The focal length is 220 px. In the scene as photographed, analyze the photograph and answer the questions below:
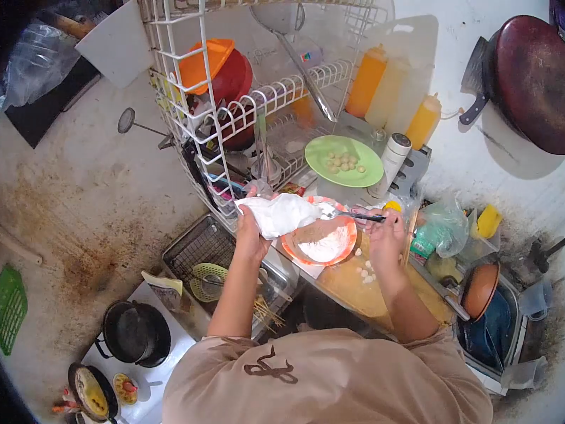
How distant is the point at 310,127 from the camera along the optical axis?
72.0cm

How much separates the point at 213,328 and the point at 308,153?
444 mm

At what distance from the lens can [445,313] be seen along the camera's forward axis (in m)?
0.423

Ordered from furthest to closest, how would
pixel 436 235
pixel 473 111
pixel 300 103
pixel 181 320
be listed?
pixel 300 103
pixel 181 320
pixel 436 235
pixel 473 111

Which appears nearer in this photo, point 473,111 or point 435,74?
point 473,111

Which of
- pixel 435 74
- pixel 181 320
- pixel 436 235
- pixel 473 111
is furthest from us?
pixel 181 320

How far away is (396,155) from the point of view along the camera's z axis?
0.500 meters

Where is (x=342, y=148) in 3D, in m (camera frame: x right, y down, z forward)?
(0.160, -0.173, 0.557)

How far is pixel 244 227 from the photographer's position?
1.338ft

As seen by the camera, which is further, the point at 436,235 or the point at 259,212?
the point at 436,235

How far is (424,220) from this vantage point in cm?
54.7

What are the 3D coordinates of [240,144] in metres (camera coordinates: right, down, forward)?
(-0.114, -0.181, 0.558)

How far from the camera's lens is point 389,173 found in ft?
1.814

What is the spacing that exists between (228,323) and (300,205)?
26.7cm

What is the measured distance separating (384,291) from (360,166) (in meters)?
0.304

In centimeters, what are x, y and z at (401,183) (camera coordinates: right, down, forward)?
(37.9, -9.5, 61.5)

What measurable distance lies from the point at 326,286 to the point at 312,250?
100 mm

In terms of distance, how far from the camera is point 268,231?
40.1cm

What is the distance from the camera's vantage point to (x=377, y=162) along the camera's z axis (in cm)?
50.6

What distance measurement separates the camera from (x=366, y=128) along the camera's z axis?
58.5cm

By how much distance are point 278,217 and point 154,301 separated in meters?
0.551

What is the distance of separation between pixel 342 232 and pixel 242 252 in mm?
273

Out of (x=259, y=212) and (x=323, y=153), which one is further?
(x=323, y=153)
